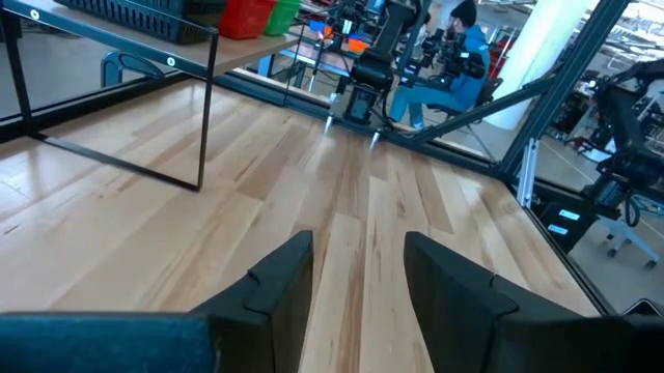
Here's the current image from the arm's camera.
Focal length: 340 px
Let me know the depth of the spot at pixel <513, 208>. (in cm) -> 63.7 cm.
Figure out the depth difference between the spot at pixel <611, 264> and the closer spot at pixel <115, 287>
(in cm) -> 181.4 cm.
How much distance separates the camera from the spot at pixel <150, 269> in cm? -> 27.9 cm.
